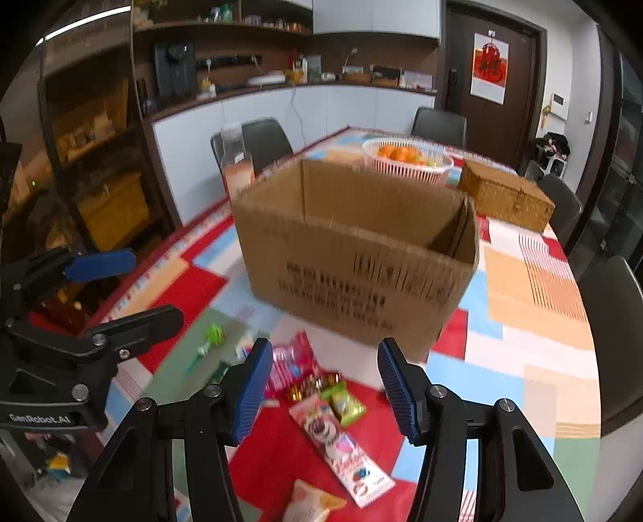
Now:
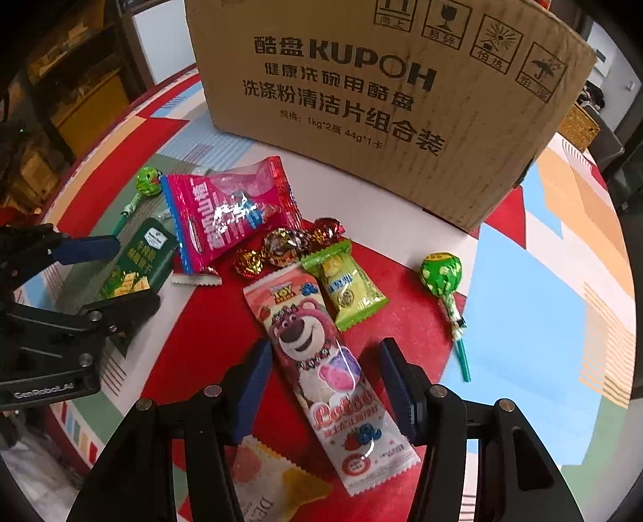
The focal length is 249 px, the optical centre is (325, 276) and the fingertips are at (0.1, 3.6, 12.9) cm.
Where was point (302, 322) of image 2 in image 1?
[323, 424]
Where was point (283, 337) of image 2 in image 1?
[315, 431]
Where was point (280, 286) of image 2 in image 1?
[310, 407]
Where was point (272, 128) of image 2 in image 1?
[296, 307]
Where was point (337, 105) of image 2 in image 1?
[336, 307]
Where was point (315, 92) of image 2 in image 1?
[324, 298]
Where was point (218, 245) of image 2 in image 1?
[279, 388]
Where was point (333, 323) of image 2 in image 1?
[339, 423]
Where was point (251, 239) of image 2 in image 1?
[296, 384]
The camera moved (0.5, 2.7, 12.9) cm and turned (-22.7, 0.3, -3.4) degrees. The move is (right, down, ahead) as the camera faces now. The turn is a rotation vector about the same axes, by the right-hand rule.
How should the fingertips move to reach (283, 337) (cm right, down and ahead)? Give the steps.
In image 1: (315, 431)
Lens distortion: significant, but it mostly cancels in the depth
With the camera's turn undone = (315, 431) rotated by (22.7, -0.3, 3.4) degrees = (310, 316)
Disparity in x = 310 - 283 = 27 px
Pixels from centre = 310 - 325 = -15 px
Depth = (focal length · move right - pixels from centre · move ahead) / disparity = (249 · 0.5 - (-15) · 12.9) / 27 = (124.5 - (-193.5)) / 27 = 318 / 27 = 11.8 cm
Right of the camera ≈ -2.1 cm
Down from the camera ≈ 3.0 cm
Offset = (right, down, depth) - fingertips = (-2.1, 3.0, 11.8) - (0.1, 3.6, 12.9) = (-2.2, -0.6, -1.1) cm
Between the fingers? maybe
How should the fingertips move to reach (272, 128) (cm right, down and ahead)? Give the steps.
In image 1: (296, 307)
Lens distortion: too large to triangulate
Depth by eye ≈ 15.3 cm
Right of the camera ≈ -3.8 cm
Down from the camera ≈ -10.7 cm
Offset = (right, down, depth) - fingertips = (-3.8, -10.7, 15.3) - (0.1, 3.6, 12.9) = (-3.9, -14.3, 2.4) cm
Between the fingers? no
